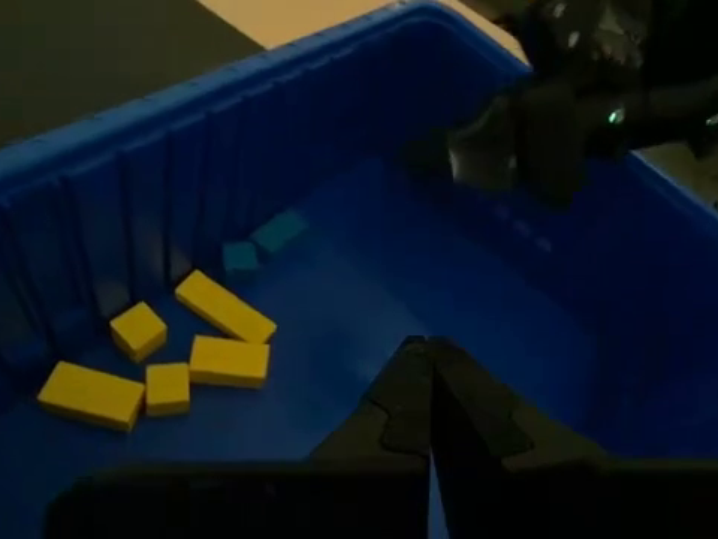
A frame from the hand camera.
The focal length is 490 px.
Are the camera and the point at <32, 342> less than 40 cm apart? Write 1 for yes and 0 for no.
1
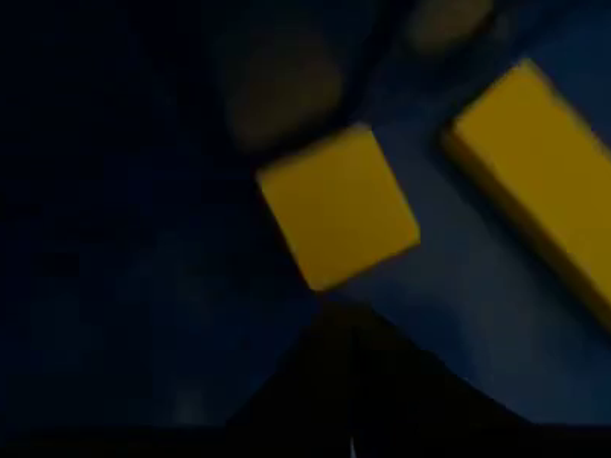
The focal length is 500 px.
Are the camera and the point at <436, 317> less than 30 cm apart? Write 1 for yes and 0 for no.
1
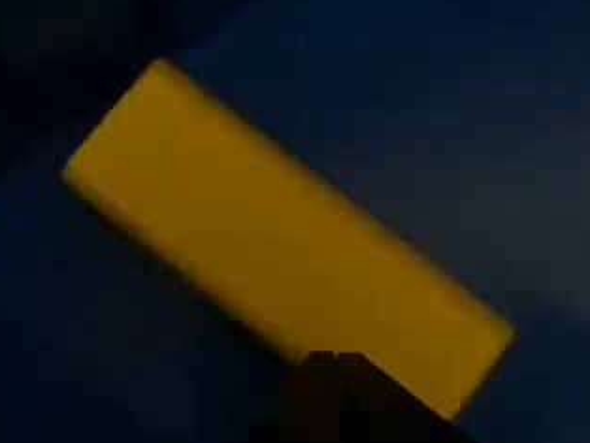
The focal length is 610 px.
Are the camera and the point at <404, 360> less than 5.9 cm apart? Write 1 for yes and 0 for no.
0
